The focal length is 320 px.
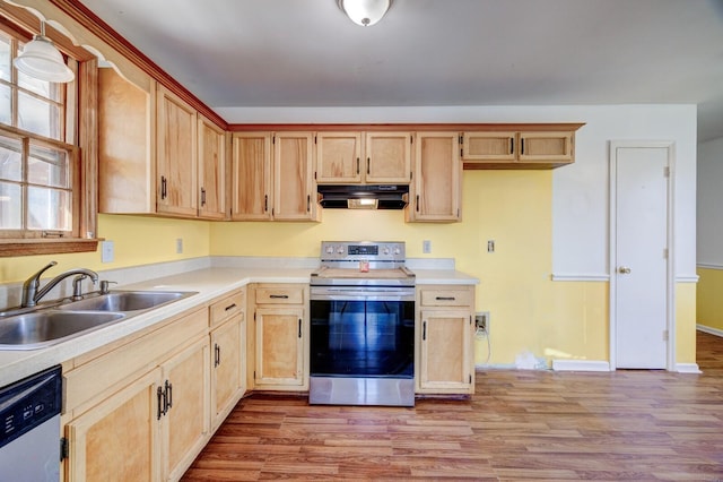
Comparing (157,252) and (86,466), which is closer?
(86,466)

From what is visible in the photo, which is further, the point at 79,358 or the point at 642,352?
the point at 642,352

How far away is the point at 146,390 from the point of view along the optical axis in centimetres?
135

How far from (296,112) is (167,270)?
1.81m

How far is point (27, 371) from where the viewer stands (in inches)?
34.3

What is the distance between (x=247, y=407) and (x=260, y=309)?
0.71 m

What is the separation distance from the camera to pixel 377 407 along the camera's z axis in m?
2.38

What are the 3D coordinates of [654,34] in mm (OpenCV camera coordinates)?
(1776, -1249, 1950)

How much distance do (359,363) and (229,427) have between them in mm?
954

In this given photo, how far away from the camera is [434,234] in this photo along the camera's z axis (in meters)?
3.05

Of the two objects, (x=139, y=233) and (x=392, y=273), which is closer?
(x=139, y=233)

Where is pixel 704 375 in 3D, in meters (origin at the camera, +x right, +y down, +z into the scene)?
(3.09, 1.21, 2.90)

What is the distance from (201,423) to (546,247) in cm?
305

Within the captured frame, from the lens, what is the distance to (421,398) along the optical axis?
2484mm

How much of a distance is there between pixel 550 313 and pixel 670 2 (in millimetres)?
2349

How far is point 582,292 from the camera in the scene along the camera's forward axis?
3.00 meters

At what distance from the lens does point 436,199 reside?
8.92 feet

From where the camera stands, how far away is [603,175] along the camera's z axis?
299 centimetres

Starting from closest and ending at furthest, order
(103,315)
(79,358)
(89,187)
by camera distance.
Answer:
(79,358) → (103,315) → (89,187)

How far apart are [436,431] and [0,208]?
8.40 ft

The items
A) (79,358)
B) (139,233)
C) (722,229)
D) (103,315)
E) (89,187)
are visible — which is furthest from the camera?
(722,229)

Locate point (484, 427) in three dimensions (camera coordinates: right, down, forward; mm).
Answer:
(815, 1236, 2141)

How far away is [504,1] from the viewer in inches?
65.6
